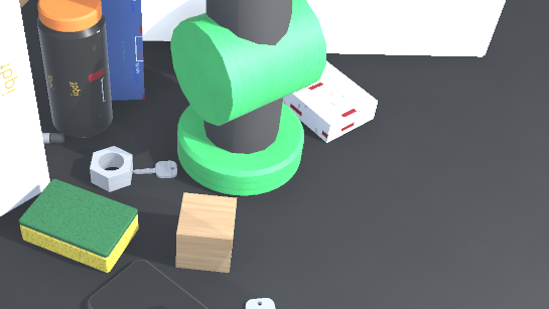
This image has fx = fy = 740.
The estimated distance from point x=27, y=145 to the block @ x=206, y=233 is 18 cm.
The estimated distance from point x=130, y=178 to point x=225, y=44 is 18 cm.
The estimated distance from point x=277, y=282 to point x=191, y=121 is 19 cm.
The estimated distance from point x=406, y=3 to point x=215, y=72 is 33 cm.
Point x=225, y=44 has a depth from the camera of 62 cm.
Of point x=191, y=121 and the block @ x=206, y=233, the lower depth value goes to the block @ x=206, y=233.
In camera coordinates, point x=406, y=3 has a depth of 87 cm.
